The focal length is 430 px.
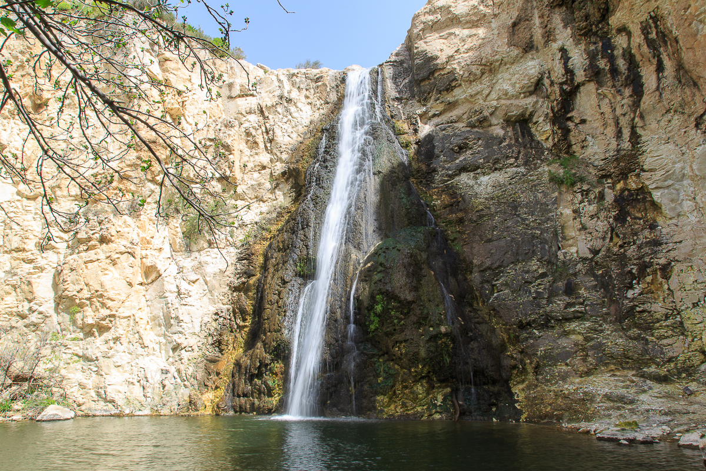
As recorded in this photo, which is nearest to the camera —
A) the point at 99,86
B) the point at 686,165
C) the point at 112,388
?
the point at 686,165

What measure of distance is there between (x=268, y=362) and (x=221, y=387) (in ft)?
5.80

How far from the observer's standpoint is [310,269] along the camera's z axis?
1102cm

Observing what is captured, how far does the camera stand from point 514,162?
11.3 metres

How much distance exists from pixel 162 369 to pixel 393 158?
8.61 m

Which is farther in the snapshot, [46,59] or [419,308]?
[46,59]

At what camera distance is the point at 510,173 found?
36.8 ft

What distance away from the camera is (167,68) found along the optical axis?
48.2ft

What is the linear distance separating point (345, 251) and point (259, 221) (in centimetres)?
420

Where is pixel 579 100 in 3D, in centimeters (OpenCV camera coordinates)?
(563, -336, 1059)

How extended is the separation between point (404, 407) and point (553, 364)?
3.14m

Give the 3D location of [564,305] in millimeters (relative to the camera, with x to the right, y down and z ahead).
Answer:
(4581, 1510, 9219)

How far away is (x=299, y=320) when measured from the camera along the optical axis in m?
10.1

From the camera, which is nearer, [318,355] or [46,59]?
[318,355]

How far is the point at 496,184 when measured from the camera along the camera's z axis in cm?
1125

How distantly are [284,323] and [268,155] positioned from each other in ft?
22.2

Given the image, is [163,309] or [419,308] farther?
[163,309]

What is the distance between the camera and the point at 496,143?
1173 centimetres

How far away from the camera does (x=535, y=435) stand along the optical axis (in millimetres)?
6090

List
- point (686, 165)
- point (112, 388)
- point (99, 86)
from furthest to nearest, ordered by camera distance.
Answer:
point (99, 86) > point (112, 388) > point (686, 165)

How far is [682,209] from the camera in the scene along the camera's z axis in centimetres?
857

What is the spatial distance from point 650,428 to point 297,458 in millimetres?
4922

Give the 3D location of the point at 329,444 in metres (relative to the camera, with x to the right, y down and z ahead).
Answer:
(-0.30, 2.67, 5.43)
